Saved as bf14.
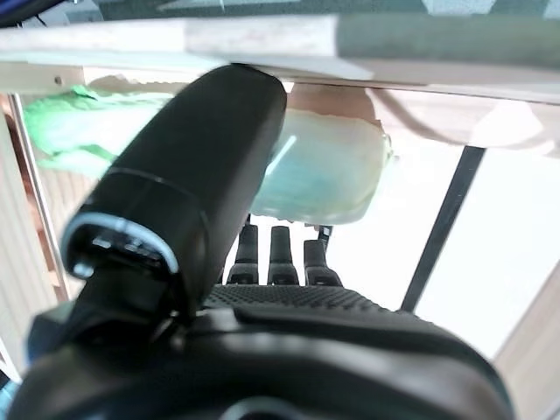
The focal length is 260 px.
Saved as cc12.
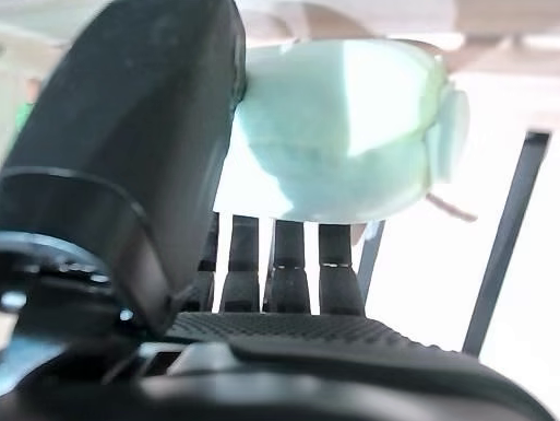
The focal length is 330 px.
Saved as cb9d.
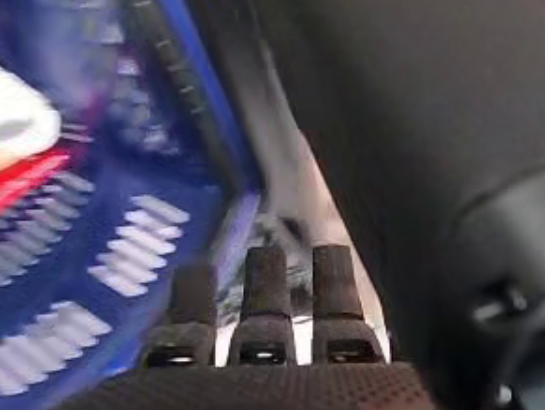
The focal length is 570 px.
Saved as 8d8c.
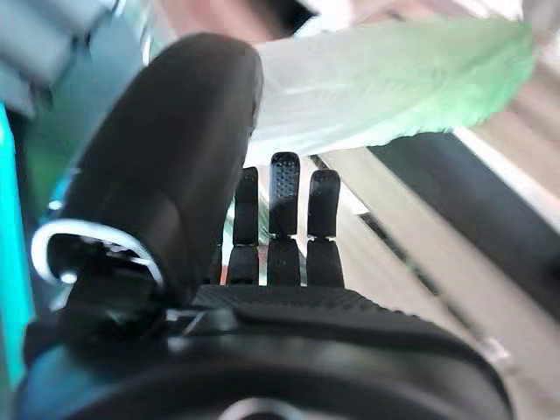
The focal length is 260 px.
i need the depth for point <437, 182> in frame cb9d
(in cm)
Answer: Point <437, 182> in frame cb9d appears at a camera distance of 5.7 centimetres.
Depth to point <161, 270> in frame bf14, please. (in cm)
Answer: The z-distance from the camera to point <161, 270> in frame bf14 is 5.4 centimetres.
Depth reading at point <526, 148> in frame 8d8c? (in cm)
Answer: In camera coordinates, point <526, 148> in frame 8d8c has a depth of 21.9 centimetres.
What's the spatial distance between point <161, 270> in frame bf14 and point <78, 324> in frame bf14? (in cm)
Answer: As the crow flies, point <161, 270> in frame bf14 to point <78, 324> in frame bf14 is 1.7 centimetres.
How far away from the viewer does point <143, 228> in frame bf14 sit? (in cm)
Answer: Looking through the camera, point <143, 228> in frame bf14 is about 5.0 centimetres away.
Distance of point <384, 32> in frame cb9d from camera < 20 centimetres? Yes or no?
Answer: Yes.
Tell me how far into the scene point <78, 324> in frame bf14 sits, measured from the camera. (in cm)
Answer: Looking through the camera, point <78, 324> in frame bf14 is about 4.9 centimetres away.
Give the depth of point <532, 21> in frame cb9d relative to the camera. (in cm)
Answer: Relative to the camera, point <532, 21> in frame cb9d sits at a depth of 6.1 centimetres.
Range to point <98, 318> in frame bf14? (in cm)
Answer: The depth at point <98, 318> in frame bf14 is 4.9 centimetres.
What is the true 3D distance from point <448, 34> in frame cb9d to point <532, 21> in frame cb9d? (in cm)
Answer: The actual distance between point <448, 34> in frame cb9d and point <532, 21> in frame cb9d is close to 1.0 centimetres.
